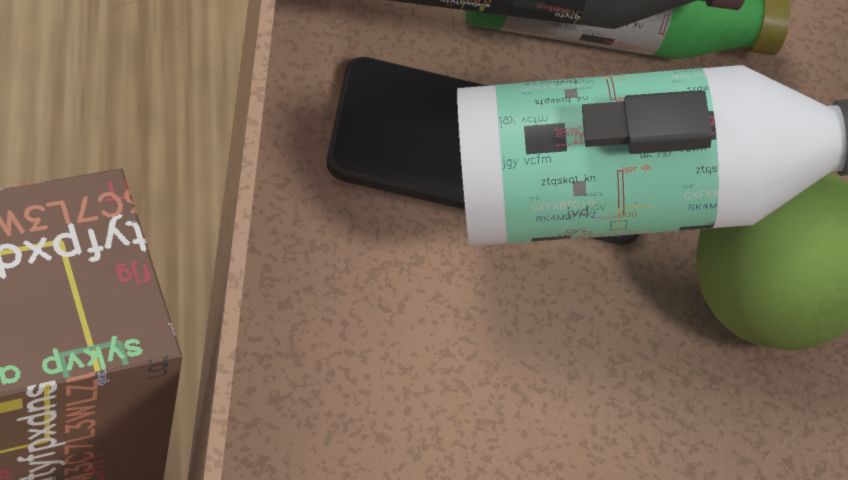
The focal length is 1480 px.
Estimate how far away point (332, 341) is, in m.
0.605
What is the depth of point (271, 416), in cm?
58.0
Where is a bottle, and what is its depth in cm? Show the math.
Pixel: (627, 192)
Edges: (650, 72), (662, 231)
Span in pixels = sqrt((662 - 650)**2 + (231 - 72)**2) = 159 px
True span ~ 6.2 cm
Distance from the camera = focal length * true span / span in pixels = 1480 * 6.2 / 159 = 57.7 cm
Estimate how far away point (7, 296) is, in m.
0.402
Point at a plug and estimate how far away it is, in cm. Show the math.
Pixel: (650, 122)
Edges: (583, 128), (709, 119)
Span in pixels = sqrt((709 - 583)**2 + (128 - 119)**2) = 126 px
True span ~ 4.6 cm
Distance from the camera = focal length * true span / span in pixels = 1480 * 4.6 / 126 = 54.0 cm
